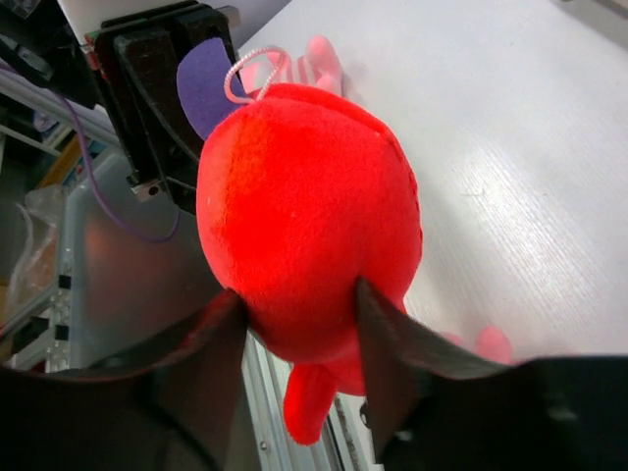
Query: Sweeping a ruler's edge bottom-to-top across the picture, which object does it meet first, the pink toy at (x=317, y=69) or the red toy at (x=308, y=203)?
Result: The red toy.
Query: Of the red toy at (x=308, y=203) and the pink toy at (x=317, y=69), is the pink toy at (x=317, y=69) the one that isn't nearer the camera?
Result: Yes.
